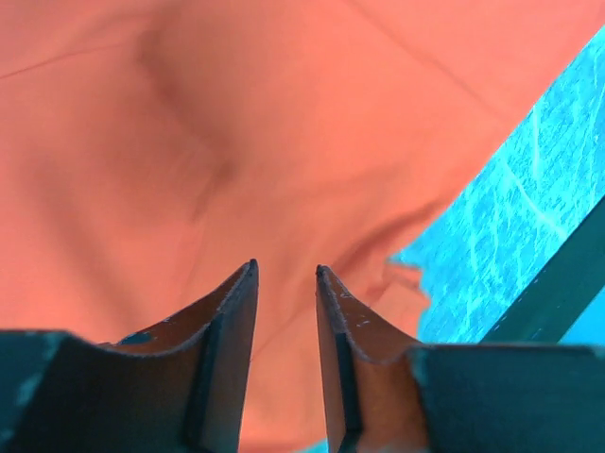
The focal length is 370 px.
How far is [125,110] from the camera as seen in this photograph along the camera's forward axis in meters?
0.183

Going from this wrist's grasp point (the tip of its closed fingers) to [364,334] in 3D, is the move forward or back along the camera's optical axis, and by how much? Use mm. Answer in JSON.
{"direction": "back", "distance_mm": 69}

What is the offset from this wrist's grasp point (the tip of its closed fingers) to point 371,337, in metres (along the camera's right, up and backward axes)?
(0.021, -0.005, 0.072)

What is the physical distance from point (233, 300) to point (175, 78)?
0.137 m

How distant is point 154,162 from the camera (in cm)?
19.6

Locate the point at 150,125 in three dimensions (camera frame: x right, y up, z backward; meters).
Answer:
(-0.077, 0.054, -0.189)

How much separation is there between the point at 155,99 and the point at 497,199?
28.1cm

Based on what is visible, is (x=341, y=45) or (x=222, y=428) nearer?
(x=222, y=428)

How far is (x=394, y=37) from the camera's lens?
0.230m

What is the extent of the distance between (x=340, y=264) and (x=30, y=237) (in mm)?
187

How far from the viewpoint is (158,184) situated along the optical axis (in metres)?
0.200

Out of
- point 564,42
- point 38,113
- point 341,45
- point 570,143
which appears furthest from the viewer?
point 570,143

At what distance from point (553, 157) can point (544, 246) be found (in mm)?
94

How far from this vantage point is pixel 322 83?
0.722 feet

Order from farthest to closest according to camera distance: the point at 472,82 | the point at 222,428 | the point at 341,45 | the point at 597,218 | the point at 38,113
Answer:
1. the point at 597,218
2. the point at 472,82
3. the point at 341,45
4. the point at 38,113
5. the point at 222,428

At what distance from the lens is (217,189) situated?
0.215 meters

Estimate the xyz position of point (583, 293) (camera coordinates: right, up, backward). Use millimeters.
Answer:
(330, -76, -428)

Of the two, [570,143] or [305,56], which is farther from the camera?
[570,143]

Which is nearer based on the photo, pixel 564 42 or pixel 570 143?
pixel 564 42

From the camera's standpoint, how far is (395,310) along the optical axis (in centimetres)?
31.1

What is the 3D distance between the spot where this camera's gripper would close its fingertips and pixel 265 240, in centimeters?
9.1

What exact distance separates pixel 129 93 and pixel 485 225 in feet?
0.954

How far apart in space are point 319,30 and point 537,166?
23.9 cm

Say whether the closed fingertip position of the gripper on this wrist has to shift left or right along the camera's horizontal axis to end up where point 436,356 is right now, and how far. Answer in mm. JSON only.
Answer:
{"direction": "right", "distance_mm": 18}

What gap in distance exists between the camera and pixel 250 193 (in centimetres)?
22.4

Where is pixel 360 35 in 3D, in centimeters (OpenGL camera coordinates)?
(3.6, 11.6, -22.1)

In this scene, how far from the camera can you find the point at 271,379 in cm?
27.8
